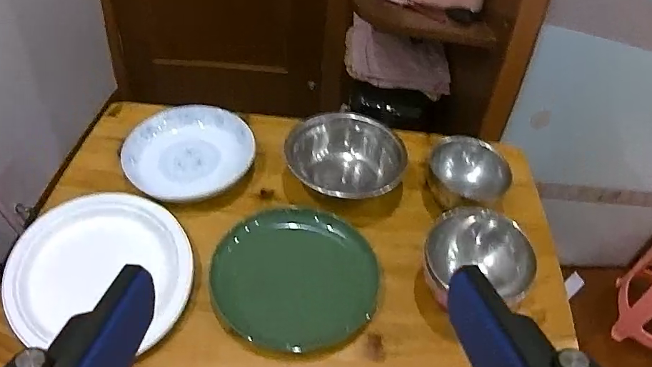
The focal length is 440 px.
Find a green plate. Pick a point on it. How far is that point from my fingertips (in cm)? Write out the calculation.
Where the fingertips would meet: at (304, 271), depth: about 12.9 cm
Green plate: at (293, 279), depth: about 44.7 cm
Forward = object depth - fingertip depth = 44.7 - 12.9 = 31.8 cm
Right of the fingertips: about -0.9 cm
Down from the fingertips: about 9.9 cm
Total distance = sqrt(forward^2 + right^2 + down^2) = sqrt(31.8^2 + (-0.9)^2 + 9.9^2) = 33.3 cm
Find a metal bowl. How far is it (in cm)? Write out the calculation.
Pixel: (340, 153)
Opposite edges: (284, 155), (406, 155)
Apparent size = 406 - 284 = 122 px
True size: about 15.3 cm
Distance from the camera = focal length * true size / apparent size = 440 * 15.3 / 122 = 55.2 cm
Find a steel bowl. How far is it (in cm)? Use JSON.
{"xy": [479, 238], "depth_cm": 43.6}
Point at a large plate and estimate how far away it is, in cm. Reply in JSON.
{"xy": [71, 253], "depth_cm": 45.6}
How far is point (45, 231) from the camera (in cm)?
46.2
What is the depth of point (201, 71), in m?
1.678
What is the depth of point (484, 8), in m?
0.872
